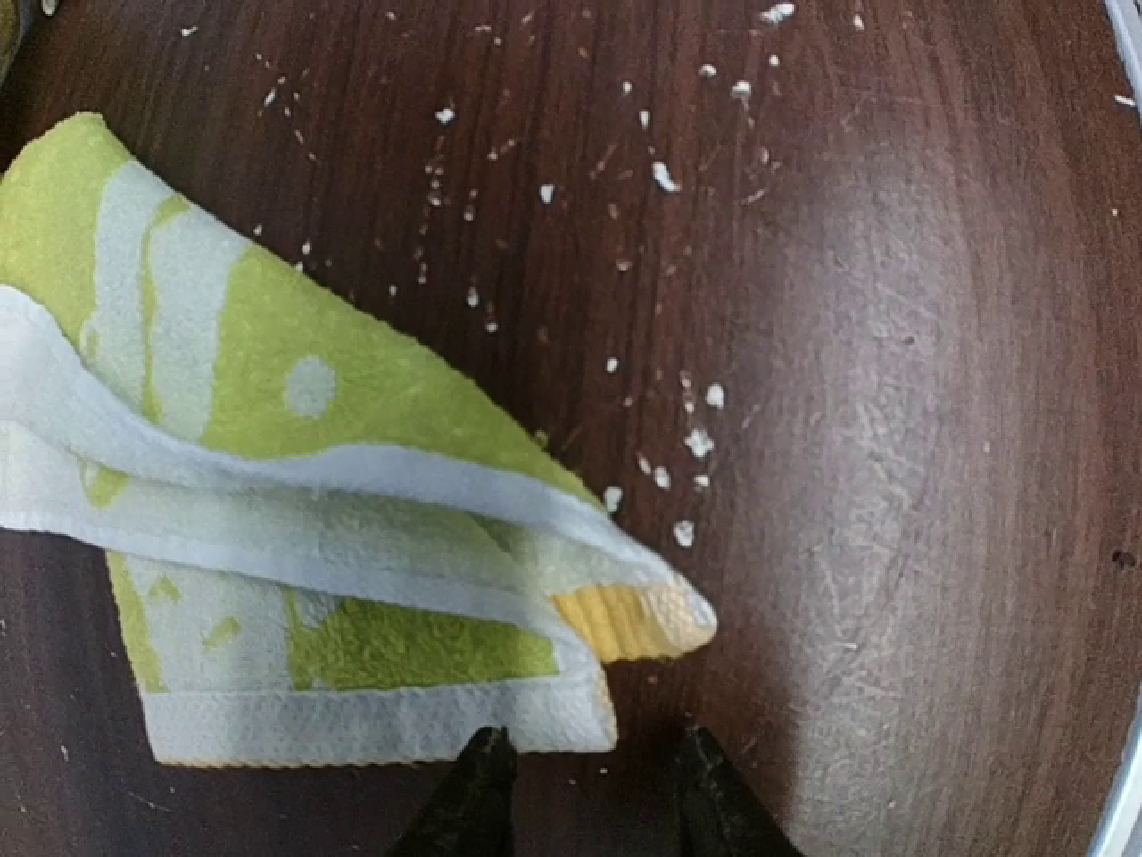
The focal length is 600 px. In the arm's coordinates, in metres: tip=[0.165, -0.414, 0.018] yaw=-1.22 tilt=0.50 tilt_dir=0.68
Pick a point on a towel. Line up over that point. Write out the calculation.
Towel: pixel (363, 575)
Spot straight below the gripper: (592, 757)
Offset right in the picture ~ -0.038 m
Offset up in the picture ~ 0.031 m
Picture right, in the arm's axes = (cos(yaw), sin(yaw)) = (cos(-1.22), sin(-1.22)) = (0.344, -0.939)
Picture up, in the arm's axes = (-sin(yaw), cos(yaw)) = (0.939, 0.344)
Move = offset right * picture right + offset up * picture up = -0.038 * (0.344, -0.939) + 0.031 * (0.939, 0.344) = (0.016, 0.046) m
Target = tip + move = (0.165, -0.414) + (0.016, 0.046) = (0.181, -0.368) m
Length of the move = sqrt(0.016**2 + 0.046**2) = 0.049 m
Lined up before moving (within 0.02 m)? 0.049 >= 0.02, so no
